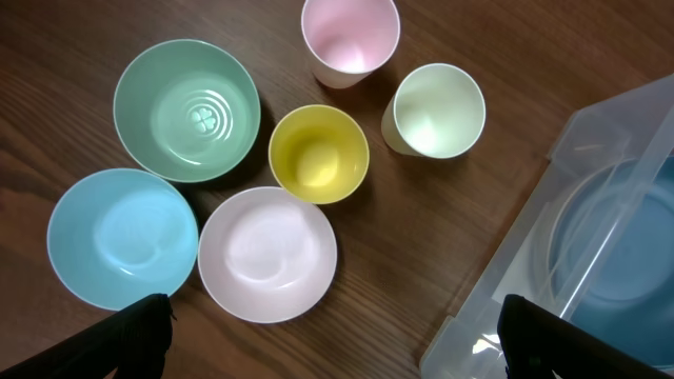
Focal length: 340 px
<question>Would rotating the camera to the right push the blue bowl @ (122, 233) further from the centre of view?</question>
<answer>yes</answer>
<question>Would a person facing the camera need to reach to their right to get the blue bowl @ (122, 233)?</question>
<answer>yes</answer>
